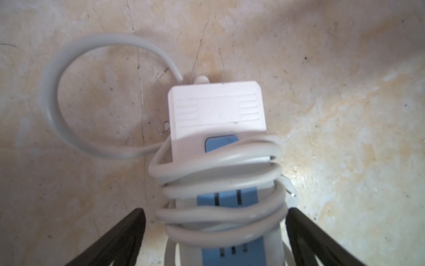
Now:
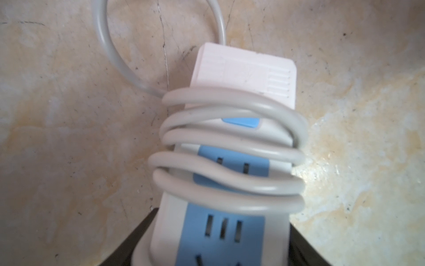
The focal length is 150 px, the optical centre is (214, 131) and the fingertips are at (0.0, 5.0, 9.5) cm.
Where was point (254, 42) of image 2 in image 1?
[225, 65]
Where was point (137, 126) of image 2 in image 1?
[112, 145]
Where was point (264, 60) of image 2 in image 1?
[231, 89]
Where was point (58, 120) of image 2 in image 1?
[29, 141]
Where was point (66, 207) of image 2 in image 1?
[35, 230]
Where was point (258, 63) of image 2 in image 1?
[226, 94]
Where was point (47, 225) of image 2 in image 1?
[13, 250]
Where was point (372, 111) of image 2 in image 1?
[332, 127]
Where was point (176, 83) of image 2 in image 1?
[151, 103]
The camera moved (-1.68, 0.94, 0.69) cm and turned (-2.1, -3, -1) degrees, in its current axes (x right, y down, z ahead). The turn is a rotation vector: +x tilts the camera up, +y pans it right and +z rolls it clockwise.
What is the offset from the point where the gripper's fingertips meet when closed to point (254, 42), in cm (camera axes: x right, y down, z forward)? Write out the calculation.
Match in image 1: (225, 65)
Lens distortion: small
Corrected for the turn = (225, 65) rotated by (2.1, 3, 1) degrees = (234, 58)
Parallax in x = 234 - 254 = -20 px
Pixels from centre = 234 - 214 = 20 px
Depth = (focal length * move right - pixels from centre * move ahead) / parallax = (150 * (-1.68) - 20 * 0.69) / (-20) = (-252 - 13.8) / (-20) = -265.8 / (-20) = 13.3 cm
Right of the camera ≈ 3.6 cm
Down from the camera ≈ -7.4 cm
From the fingertips = (right, down, depth) - fingertips = (3.6, -7.4, 13.3) - (0.0, 5.0, 9.5) = (3.6, -12.4, 3.8) cm
If I closed now, would that point be between the fingertips? no
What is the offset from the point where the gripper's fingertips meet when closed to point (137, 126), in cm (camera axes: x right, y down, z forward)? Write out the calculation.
Match in image 1: (112, 145)
Lens distortion: small
Corrected for the turn = (112, 145) rotated by (2.1, 3, 1) degrees = (123, 137)
Parallax in x = 123 - 137 = -14 px
Pixels from centre = 123 - 214 = -91 px
Depth = (focal length * move right - pixels from centre * move ahead) / parallax = (150 * (-1.68) - (-91) * 0.69) / (-14) = (-252 - (-62.79)) / (-14) = -189.21 / (-14) = 13.5 cm
Right of the camera = (x - centre x) * depth / focal length = (137 - 214) * 13.5 / 150 = -6.9 cm
Down from the camera = (y - centre y) * depth / focal length = (126 - 131) * 13.5 / 150 = -0.5 cm
From the fingertips = (right, down, depth) - fingertips = (-6.9, -0.5, 13.5) - (0.0, 5.0, 9.5) = (-6.9, -5.5, 4.0) cm
If I closed now, would that point be between the fingertips? no
